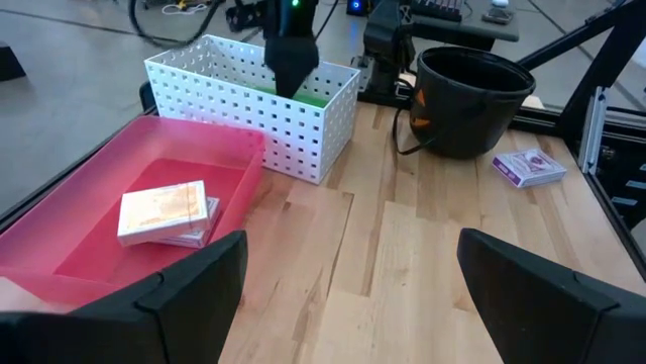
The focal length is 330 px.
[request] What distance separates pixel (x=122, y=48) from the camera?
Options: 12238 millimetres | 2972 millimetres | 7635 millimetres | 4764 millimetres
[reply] 2972 millimetres
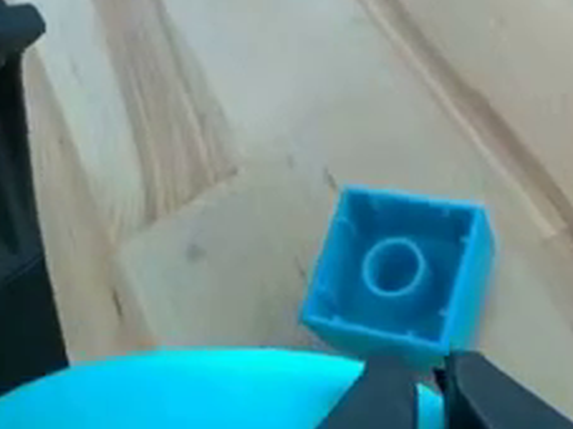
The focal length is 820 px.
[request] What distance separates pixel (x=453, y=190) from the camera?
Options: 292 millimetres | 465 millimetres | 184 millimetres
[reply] 184 millimetres
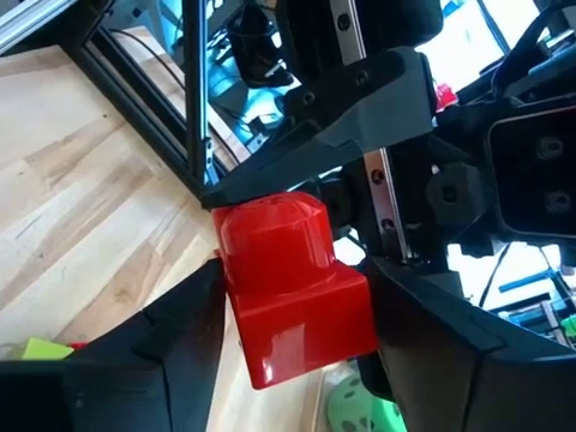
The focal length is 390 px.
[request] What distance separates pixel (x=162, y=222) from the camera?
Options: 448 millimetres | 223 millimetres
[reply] 448 millimetres
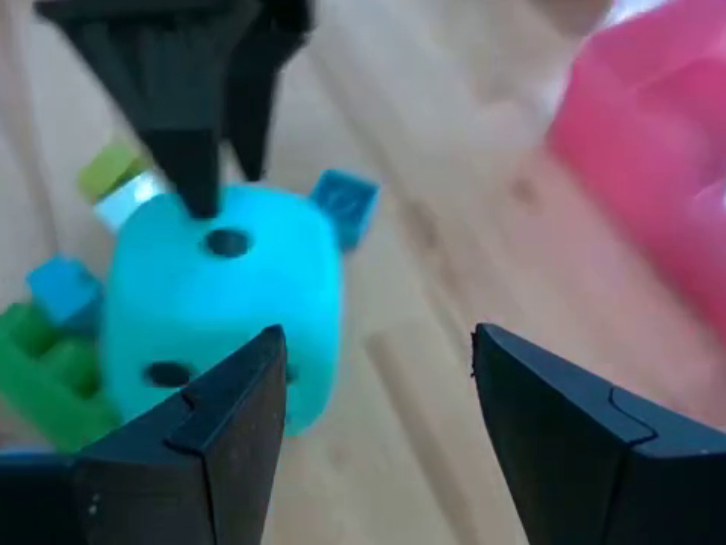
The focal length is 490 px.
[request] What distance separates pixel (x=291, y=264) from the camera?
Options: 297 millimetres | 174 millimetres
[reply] 174 millimetres
